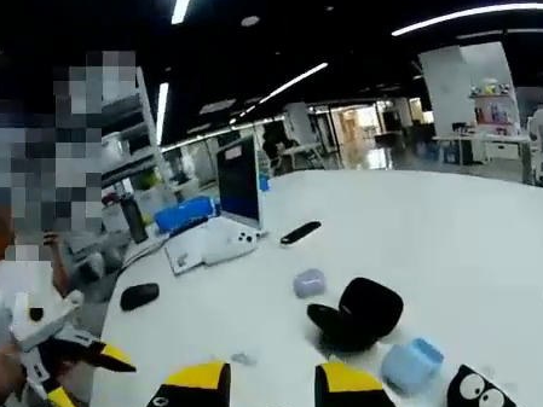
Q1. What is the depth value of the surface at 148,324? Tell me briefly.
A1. From the lens, the surface at 148,324 is about 0.379 m away.

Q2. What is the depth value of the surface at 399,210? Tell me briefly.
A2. From the lens, the surface at 399,210 is about 0.591 m away.

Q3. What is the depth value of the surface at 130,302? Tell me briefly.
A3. From the lens, the surface at 130,302 is about 0.446 m away.

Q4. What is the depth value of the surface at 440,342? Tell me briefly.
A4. From the lens, the surface at 440,342 is about 0.198 m away.

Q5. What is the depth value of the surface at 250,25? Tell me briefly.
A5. From the lens, the surface at 250,25 is about 2.760 m away.

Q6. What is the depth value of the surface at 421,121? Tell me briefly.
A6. From the lens, the surface at 421,121 is about 4.781 m away.

